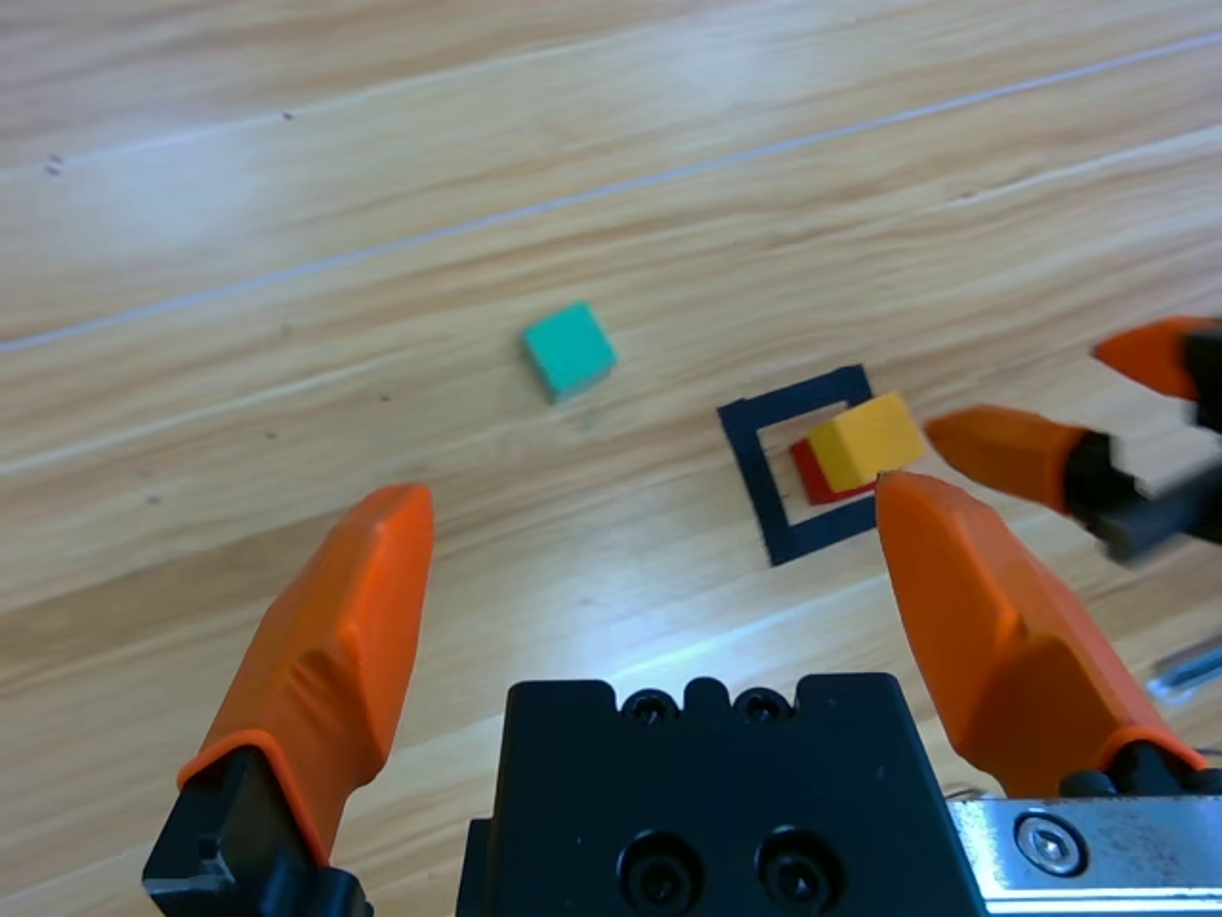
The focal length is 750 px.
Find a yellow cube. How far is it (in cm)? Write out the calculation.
Pixel: (867, 440)
Opposite edges: (821, 465), (911, 420)
Size in the image = sqrt((911 - 821)**2 + (465 - 420)**2) = 101 px
Actual size ~ 5.2 cm
Depth = focal length * actual size / size in the image = 750 * 5.2 / 101 = 38.6 cm
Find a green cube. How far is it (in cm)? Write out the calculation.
Pixel: (569, 348)
Opposite edges: (553, 316), (589, 386)
Size in the image = sqrt((589 - 553)**2 + (386 - 316)**2) = 79 px
Actual size ~ 4.3 cm
Depth = focal length * actual size / size in the image = 750 * 4.3 / 79 = 40.8 cm
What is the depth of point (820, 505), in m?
0.464
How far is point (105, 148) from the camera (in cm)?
43.7
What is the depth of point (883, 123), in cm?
50.5
